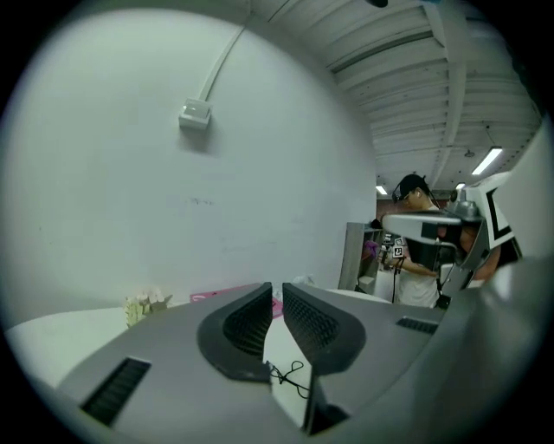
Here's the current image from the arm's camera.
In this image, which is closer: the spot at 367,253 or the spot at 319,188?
spot at 319,188
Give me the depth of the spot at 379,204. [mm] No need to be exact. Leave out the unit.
4562
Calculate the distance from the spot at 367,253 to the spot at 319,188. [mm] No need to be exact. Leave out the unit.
753
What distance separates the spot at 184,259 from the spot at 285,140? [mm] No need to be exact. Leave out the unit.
591
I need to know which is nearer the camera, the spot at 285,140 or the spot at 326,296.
spot at 326,296
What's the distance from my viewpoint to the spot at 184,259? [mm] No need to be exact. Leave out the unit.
328
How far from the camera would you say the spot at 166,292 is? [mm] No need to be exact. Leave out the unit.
285
